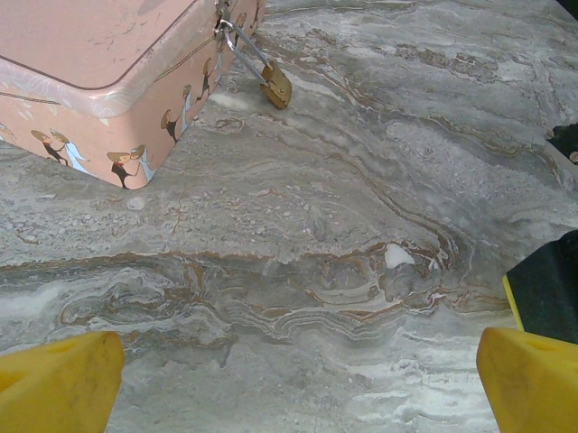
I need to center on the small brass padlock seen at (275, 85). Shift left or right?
I'm going with left.

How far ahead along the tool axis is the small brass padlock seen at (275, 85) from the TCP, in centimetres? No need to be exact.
23 cm or so.

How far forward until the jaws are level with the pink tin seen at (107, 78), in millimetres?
The pink tin seen at (107, 78) is 108 mm ahead.

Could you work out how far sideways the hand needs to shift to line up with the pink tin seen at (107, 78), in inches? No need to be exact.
From here, 4 in left.

